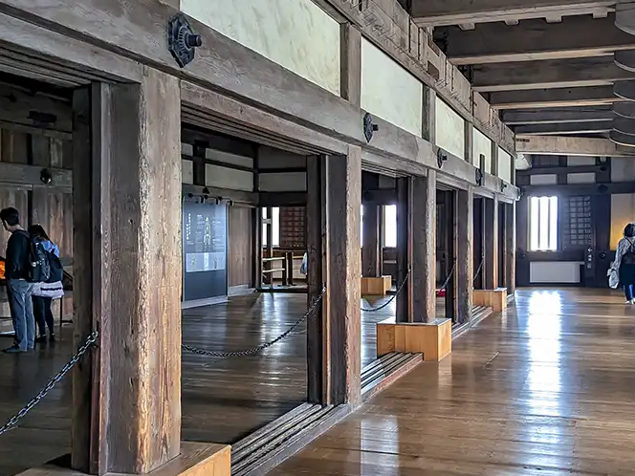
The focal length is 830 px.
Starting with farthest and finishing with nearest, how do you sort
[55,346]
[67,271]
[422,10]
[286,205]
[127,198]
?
[286,205]
[67,271]
[55,346]
[422,10]
[127,198]

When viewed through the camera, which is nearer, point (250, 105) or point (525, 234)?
point (250, 105)

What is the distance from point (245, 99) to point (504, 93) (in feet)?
26.2

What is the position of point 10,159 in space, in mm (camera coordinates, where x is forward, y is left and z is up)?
(9250, 3439, 883)

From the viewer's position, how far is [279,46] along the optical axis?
418 centimetres

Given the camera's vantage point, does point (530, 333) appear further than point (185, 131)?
No

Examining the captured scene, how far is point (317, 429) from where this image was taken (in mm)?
4700

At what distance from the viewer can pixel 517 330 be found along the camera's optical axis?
9.95 meters

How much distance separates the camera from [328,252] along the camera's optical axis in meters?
5.17

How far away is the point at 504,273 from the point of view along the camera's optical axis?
15030 mm

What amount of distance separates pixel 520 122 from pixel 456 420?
8.56m

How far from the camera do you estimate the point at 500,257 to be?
47.3 feet

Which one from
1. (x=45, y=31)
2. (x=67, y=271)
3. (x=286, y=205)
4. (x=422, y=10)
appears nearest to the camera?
(x=45, y=31)

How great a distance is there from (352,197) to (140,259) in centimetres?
257

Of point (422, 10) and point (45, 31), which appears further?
point (422, 10)

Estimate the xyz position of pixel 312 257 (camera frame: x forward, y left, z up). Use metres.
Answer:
(5.16, 0.03, -0.12)

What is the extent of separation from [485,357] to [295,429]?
142 inches

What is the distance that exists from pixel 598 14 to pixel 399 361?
10.4 feet

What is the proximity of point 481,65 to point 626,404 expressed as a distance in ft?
17.5

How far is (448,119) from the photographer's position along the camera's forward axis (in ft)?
29.0

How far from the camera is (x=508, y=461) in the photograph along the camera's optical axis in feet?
13.7

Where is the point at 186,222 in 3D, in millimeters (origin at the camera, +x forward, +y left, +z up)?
(13035, 2061, 246)

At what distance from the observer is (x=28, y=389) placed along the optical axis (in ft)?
19.5
